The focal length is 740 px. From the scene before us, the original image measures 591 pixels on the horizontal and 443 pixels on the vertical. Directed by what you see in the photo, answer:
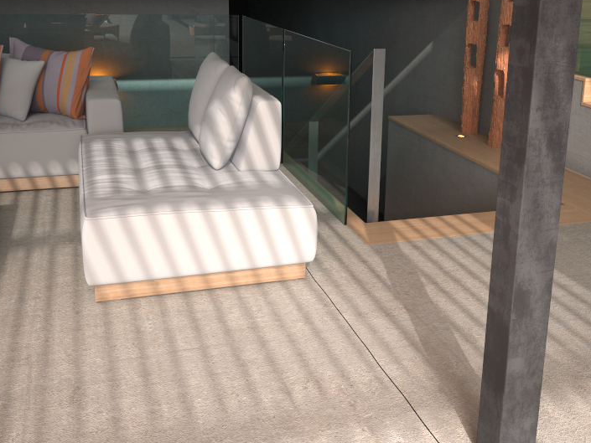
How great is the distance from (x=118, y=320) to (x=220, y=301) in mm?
428

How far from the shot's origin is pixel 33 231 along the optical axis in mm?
4051

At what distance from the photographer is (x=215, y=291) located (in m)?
3.36

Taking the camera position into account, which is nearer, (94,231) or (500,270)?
(500,270)

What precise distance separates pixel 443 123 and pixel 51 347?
482cm

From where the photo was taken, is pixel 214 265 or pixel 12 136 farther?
pixel 12 136

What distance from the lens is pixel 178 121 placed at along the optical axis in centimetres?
651

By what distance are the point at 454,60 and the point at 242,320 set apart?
4606 millimetres

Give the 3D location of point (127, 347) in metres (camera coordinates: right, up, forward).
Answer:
(-0.63, -0.47, 2.88)

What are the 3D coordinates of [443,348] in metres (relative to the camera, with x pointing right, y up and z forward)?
(0.57, -0.49, 2.87)

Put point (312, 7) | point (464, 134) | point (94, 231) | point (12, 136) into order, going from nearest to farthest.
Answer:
point (94, 231) < point (12, 136) < point (464, 134) < point (312, 7)

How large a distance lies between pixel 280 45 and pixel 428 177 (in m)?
1.99

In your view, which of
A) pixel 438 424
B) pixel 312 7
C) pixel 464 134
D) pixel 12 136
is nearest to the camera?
pixel 438 424

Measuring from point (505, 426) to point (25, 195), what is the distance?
3.45 meters

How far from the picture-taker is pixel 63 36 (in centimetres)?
602

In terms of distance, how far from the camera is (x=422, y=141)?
6.51 metres

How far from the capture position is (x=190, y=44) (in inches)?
249

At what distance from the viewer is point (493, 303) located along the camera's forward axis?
2.10 metres

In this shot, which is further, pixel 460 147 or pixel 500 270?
pixel 460 147

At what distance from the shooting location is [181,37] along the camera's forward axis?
628cm

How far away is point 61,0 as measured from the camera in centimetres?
699

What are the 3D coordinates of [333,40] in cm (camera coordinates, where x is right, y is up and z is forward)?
(52, 254, 1021)

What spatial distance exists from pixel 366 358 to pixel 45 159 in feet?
8.89
